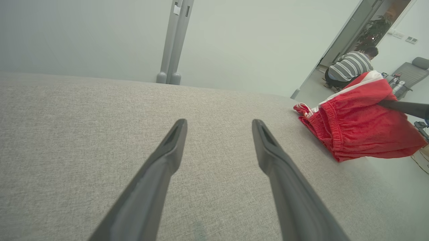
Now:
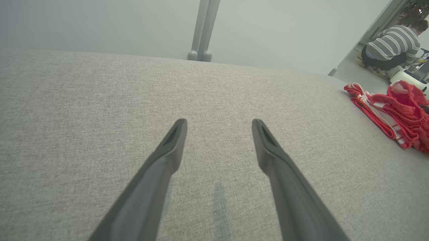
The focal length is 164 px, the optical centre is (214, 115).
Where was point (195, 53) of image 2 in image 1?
[164, 74]
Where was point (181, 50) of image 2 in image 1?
[149, 72]
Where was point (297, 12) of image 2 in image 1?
[258, 41]
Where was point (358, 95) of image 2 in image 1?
[305, 113]
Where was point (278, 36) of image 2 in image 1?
[242, 60]
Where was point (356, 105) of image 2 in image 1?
[302, 122]
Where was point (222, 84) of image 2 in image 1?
[175, 105]
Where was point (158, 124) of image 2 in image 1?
[101, 142]
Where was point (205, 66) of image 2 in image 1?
[163, 89]
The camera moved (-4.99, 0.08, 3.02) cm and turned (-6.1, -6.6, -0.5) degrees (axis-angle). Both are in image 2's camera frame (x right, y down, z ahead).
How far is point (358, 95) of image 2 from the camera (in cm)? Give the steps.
Same point in image 1: (305, 113)
Lens distortion: too large to triangulate
Depth by eye ~ 37.9 cm
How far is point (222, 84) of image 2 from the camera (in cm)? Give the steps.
Same point in image 1: (175, 105)
Lens distortion: small
Corrected for the turn = (175, 105) rotated by (6.1, 6.6, 0.5) degrees = (194, 87)
Parallax in x = 194 - 222 = -28 px
Pixels from centre = 194 - 214 = -20 px
Depth = (focal length * move right - pixels from centre * move ahead) / parallax = (164 * (-4.99) - (-20) * 3.02) / (-28) = (-818.36 - (-60.4)) / (-28) = -757.96 / (-28) = 27.1 cm
